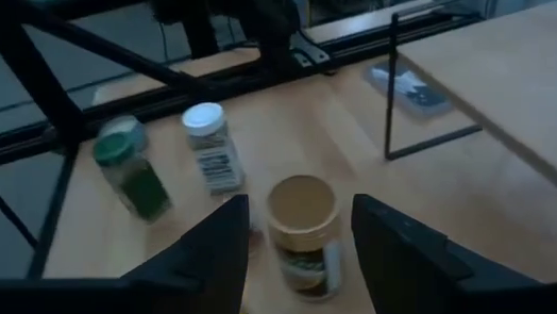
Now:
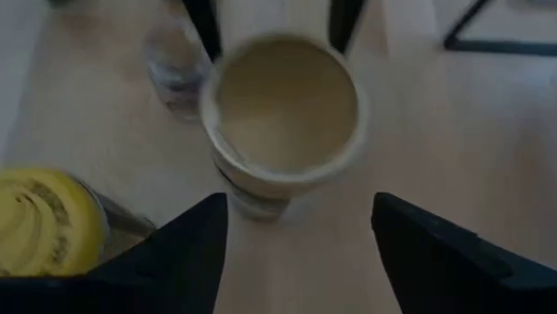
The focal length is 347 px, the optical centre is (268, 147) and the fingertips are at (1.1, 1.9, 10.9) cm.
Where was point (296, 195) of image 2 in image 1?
[323, 241]
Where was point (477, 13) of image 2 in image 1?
[388, 134]
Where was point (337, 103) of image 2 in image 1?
[324, 196]
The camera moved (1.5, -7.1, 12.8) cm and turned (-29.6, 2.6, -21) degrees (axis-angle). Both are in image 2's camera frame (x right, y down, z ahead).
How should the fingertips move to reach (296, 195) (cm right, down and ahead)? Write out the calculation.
Match in image 1: (323, 241)
Lens distortion: small
With the camera's turn undone = (323, 241) rotated by (29.6, -2.6, 21) degrees = (302, 72)
Disparity in y = 72 - 195 = -123 px
Pixels from centre = 72 - 147 = -75 px
Depth = (focal length * move down - pixels from centre * move ahead) / disparity = (347 * (-7.1) - (-75) * 12.8) / (-123) = (-2463.7 - (-960)) / (-123) = -1503.7 / (-123) = 12.2 cm
Right of the camera = (x - centre x) * depth / focal length = (296 - 268) * 12.2 / 347 = 1.0 cm
Down from the camera = (y - centre y) * depth / focal length = (195 - 147) * 12.2 / 347 = 1.7 cm
From the fingertips = (right, down, depth) - fingertips = (1.0, 1.7, 12.2) - (1.1, 1.9, 10.9) = (-0.1, -0.2, 1.3) cm
Is that point where the fingertips would close? maybe
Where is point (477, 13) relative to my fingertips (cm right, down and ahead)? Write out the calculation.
Match in image 1: (388, 134)
Lens distortion: small
With the camera's turn undone = (388, 134) rotated by (29.6, -2.6, 21) degrees = (417, -10)
Disparity in x = 417 - 477 = -60 px
Pixels from centre = 417 - 268 = 149 px
Depth = (focal length * move right - pixels from centre * move ahead) / disparity = (347 * 1.5 - 149 * 12.8) / (-60) = (520.5 - 1907.2) / (-60) = -1386.7 / (-60) = 23.1 cm
Right of the camera: about 14.1 cm
Down from the camera: about -9.1 cm
From the fingertips = (right, down, depth) - fingertips = (14.1, -9.1, 23.1) - (1.1, 1.9, 10.9) = (13.0, -11.0, 12.2) cm
Is that point where the fingertips would close? no
